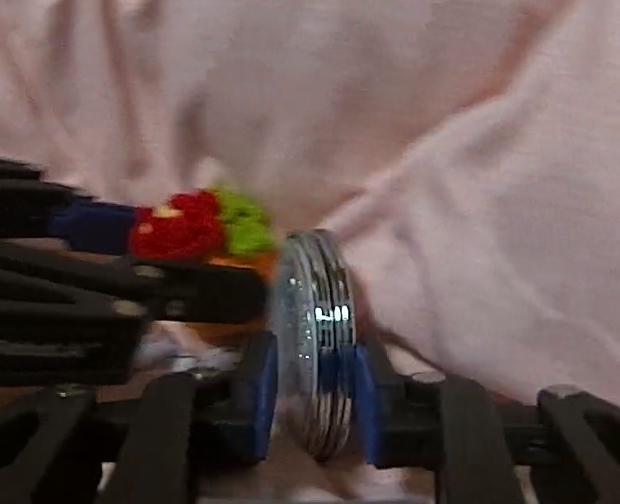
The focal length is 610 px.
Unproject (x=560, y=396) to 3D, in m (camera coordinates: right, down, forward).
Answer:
(0.038, 0.023, 0.088)

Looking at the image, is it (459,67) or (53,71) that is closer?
(459,67)

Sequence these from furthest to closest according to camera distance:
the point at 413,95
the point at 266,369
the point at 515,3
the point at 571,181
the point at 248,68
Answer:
the point at 248,68
the point at 413,95
the point at 515,3
the point at 571,181
the point at 266,369

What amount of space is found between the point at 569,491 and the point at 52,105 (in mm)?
243

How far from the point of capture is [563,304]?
13.3 centimetres

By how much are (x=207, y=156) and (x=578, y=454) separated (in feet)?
0.59

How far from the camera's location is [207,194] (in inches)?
8.02

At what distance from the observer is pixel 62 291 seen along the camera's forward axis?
0.420ft

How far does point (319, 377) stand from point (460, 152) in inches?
3.02

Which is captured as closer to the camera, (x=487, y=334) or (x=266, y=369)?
(x=266, y=369)

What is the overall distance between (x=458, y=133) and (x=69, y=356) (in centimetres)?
11.9

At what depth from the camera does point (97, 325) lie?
0.414 ft

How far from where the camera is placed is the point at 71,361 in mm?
125

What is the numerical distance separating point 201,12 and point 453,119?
96 millimetres

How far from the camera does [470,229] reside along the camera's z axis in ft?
0.52

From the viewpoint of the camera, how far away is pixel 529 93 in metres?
0.15

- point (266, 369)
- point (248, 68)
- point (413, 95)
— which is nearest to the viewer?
point (266, 369)

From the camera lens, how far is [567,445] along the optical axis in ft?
0.24

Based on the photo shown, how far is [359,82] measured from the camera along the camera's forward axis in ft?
0.60

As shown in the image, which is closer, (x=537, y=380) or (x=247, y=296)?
(x=537, y=380)

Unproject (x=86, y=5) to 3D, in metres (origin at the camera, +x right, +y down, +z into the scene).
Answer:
(-0.091, -0.098, 0.224)

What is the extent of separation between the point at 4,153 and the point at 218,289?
0.431 feet

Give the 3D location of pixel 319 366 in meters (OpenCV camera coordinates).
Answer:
(0.002, 0.025, 0.131)
